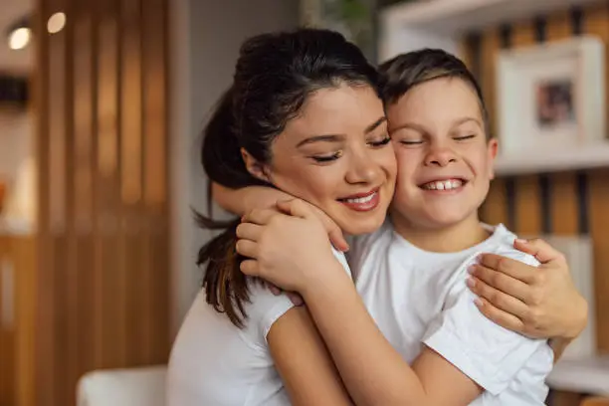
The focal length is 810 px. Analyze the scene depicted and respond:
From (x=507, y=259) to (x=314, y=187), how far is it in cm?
29

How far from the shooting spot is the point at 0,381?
439cm

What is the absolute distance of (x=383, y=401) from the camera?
1015 mm

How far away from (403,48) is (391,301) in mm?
1659

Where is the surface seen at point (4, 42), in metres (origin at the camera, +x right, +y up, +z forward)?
(-1.92, 1.03, 5.14)

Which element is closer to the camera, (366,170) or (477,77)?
(366,170)

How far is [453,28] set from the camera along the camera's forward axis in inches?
109

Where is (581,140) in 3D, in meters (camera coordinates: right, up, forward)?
(0.82, 0.18, 2.38)

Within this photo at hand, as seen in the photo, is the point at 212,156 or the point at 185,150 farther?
the point at 185,150

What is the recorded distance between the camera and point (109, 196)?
11.8 feet

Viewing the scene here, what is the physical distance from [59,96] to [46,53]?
19cm

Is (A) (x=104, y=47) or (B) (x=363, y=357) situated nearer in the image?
(B) (x=363, y=357)

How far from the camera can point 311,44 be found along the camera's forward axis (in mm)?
1170

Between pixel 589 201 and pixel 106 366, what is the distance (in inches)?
86.0

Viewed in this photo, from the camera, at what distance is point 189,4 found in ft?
11.4

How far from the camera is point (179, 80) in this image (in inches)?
137

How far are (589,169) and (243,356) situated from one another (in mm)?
1697

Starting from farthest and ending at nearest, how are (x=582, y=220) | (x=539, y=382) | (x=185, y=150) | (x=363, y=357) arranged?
1. (x=185, y=150)
2. (x=582, y=220)
3. (x=539, y=382)
4. (x=363, y=357)

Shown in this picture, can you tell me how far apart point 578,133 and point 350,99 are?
147 cm

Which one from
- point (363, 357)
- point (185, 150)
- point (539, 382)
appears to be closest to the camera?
point (363, 357)

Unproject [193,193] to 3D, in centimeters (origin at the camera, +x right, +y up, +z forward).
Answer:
(-47, 4, 344)

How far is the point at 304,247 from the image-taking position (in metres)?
1.06

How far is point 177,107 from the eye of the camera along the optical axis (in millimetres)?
3492
